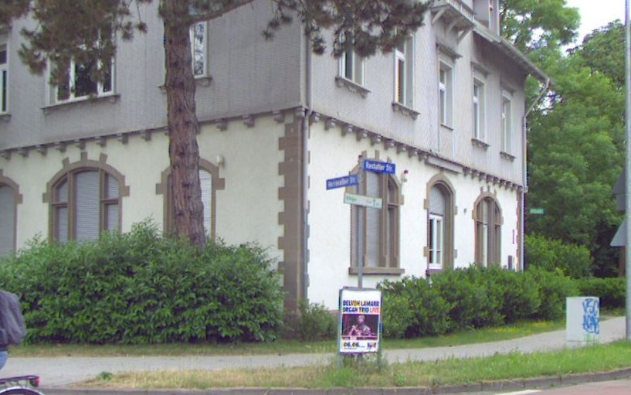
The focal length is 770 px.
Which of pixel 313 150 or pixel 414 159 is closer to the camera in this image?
pixel 313 150

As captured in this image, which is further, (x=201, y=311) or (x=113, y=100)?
(x=113, y=100)

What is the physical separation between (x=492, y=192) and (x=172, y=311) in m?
16.6

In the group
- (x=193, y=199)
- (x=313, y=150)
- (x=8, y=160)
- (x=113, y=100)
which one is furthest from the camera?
(x=8, y=160)

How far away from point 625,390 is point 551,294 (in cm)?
1306

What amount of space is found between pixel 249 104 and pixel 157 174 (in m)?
3.11

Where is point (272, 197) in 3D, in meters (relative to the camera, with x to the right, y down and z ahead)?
(-0.96, 0.00, 16.71)

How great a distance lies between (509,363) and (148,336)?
6.10m

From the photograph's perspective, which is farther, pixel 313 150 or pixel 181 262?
pixel 313 150

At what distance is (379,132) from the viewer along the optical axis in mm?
19412

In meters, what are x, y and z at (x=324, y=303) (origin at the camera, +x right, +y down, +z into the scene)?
(0.17, 1.97, 14.87)

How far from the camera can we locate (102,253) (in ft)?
43.0

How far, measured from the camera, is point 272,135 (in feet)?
55.3

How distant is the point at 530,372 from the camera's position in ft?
37.4

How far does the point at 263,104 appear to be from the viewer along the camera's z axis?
16833mm

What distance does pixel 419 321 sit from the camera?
16393 mm

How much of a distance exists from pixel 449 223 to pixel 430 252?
1.91 metres

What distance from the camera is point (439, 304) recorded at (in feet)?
54.9

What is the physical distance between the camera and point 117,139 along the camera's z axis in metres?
19.1

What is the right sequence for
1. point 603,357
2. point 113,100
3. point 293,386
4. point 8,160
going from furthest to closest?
point 8,160
point 113,100
point 603,357
point 293,386

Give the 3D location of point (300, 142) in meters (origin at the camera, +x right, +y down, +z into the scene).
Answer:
(-0.35, -1.11, 16.50)

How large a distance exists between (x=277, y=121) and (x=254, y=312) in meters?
4.67

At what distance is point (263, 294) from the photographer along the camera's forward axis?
13868 millimetres
